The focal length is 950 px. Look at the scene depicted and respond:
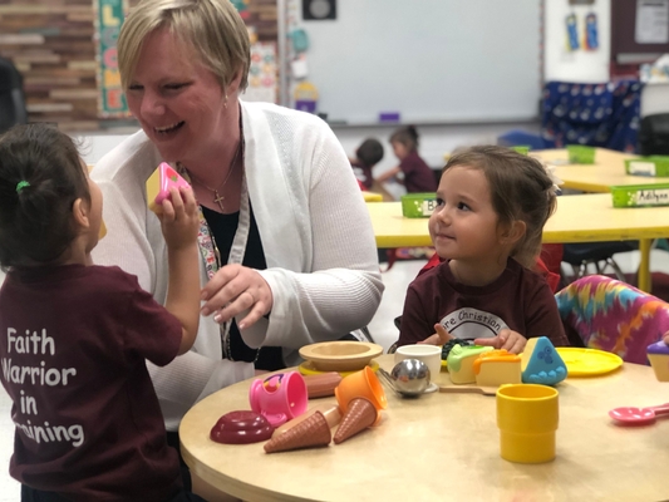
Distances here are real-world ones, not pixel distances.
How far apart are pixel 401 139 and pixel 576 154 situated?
6.12 feet

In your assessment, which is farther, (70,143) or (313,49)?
(313,49)

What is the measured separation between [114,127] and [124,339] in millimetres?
6333

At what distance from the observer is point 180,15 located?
5.61ft

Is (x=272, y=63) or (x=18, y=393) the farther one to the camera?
(x=272, y=63)

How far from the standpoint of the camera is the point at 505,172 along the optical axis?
6.27 feet

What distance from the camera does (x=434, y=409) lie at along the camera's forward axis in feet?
4.37

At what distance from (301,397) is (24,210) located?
1.52ft

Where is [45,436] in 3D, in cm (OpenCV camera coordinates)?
(-40, 26, 132)

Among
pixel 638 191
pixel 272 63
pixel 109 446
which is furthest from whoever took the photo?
pixel 272 63

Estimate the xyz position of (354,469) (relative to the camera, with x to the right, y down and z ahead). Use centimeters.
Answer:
(2, 26, 112)

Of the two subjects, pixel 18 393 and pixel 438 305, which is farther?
pixel 438 305

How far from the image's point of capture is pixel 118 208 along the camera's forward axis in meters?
1.73

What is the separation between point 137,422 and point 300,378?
250 mm

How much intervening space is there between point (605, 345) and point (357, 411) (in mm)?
763

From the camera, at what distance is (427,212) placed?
3081mm

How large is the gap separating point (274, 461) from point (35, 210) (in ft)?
1.58

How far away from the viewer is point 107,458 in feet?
4.32

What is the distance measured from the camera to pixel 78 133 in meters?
7.17

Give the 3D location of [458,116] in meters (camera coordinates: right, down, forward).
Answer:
(1.04, -1.13, 7.93)

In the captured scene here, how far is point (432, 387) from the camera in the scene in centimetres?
142

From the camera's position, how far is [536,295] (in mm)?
1815

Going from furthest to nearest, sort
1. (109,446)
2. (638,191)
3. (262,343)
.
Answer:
(638,191)
(262,343)
(109,446)
